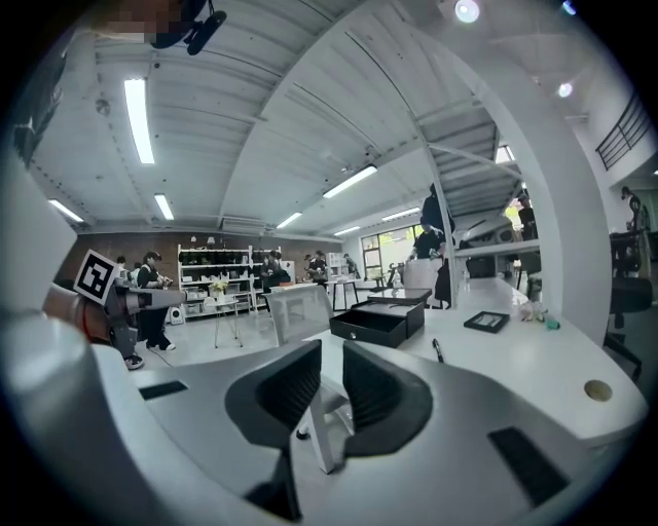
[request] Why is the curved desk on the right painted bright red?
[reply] It isn't red; it's white.
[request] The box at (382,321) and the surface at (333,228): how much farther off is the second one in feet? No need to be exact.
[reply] 15
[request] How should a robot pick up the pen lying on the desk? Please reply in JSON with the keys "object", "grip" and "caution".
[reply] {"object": "pen", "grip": "pinch gently around the middle of the barrel", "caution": "approach slowly so it doesn't roll away"}
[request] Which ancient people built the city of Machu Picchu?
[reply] Machu Picchu was built by the Inca in the 15th century.
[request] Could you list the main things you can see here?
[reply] Gripper, desk, pen, open drawer box, chair, shelves, people, ceiling lights
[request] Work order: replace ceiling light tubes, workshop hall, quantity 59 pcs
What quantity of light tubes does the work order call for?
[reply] 59 pcs
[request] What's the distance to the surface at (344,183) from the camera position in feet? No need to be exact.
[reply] 9
